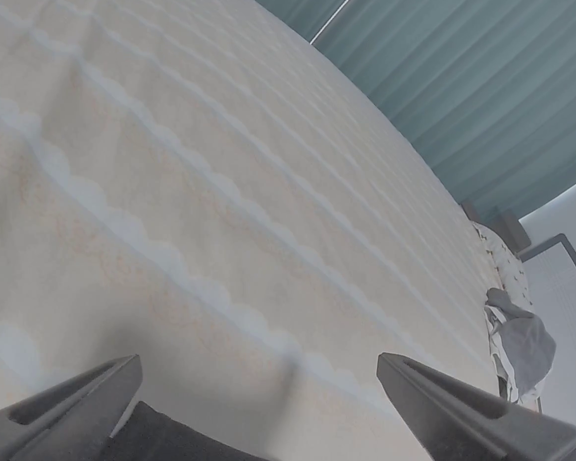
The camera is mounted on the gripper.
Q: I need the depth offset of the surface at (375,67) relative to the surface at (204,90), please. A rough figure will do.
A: The surface at (375,67) is farther by 0.97 m.
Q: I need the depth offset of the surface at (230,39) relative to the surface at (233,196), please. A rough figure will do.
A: The surface at (230,39) is farther by 0.19 m.
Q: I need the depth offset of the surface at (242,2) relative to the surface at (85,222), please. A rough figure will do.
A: The surface at (242,2) is farther by 0.57 m.
